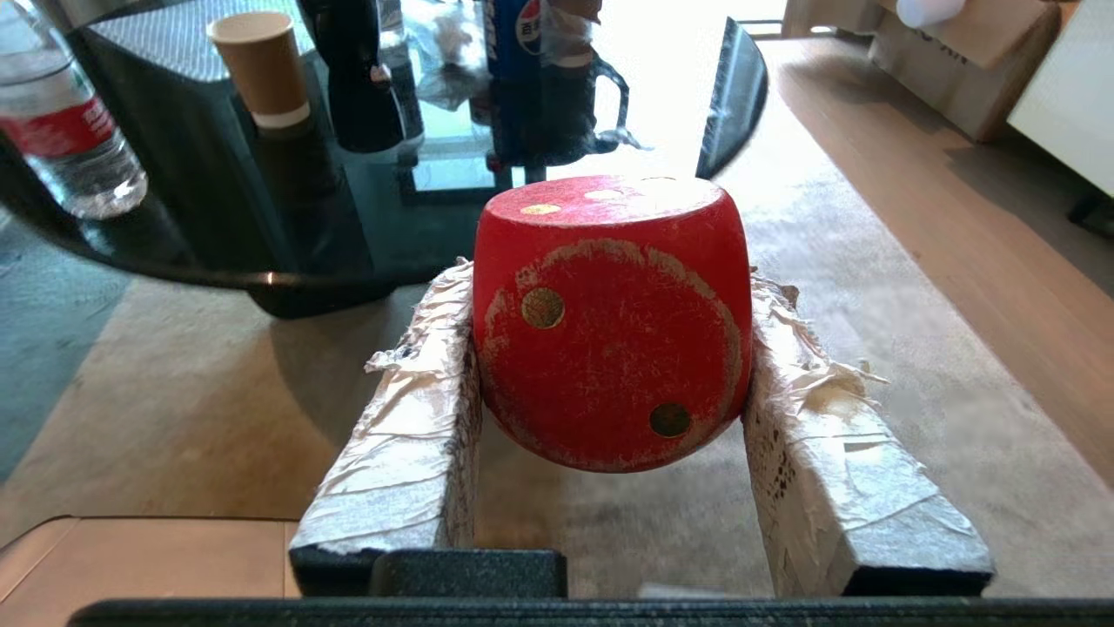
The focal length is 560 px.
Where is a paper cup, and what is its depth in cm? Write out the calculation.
Position in the image: (249, 36)
Edge pixels: (231, 76), (300, 63)
Size in pixels = √((300 − 231)² + (76 − 63)²) = 70 px
Physical size ≈ 6.4 cm
Depth = focal length × physical size / size in pixels = 560 × 6.4 / 70 = 51.2 cm
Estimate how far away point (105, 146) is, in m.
0.446
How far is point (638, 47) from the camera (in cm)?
72.8
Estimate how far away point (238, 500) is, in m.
0.758
